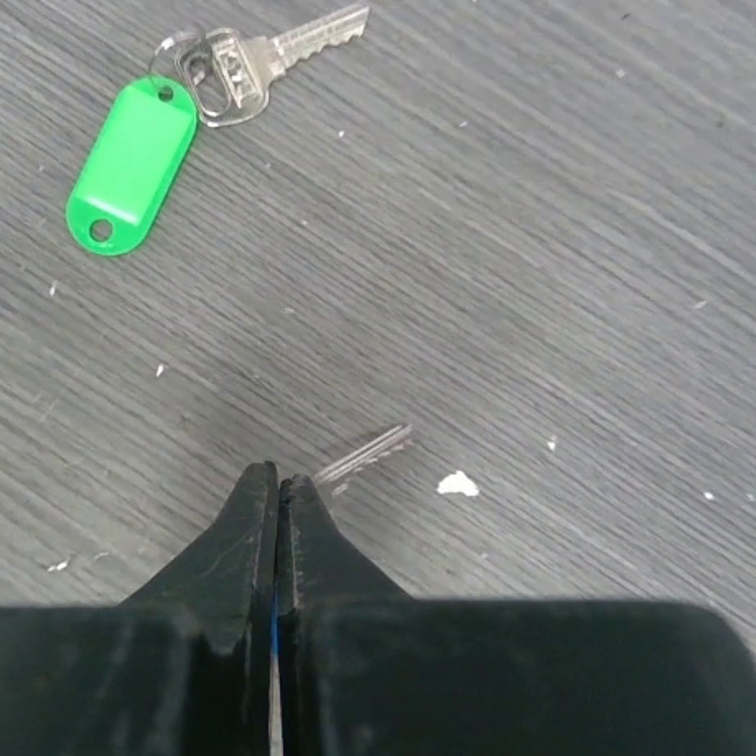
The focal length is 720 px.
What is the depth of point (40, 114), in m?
0.185
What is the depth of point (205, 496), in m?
0.183
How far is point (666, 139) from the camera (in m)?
0.191
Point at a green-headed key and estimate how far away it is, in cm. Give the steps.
Pixel: (154, 116)
Opposite edges: (91, 251), (172, 80)
Size in the image = sqrt((172 - 91)^2 + (251 - 80)^2) = 189 px
Actual size: about 4.9 cm
Depth = focal length * actual size / size in the image = 720 * 4.9 / 189 = 18.7 cm
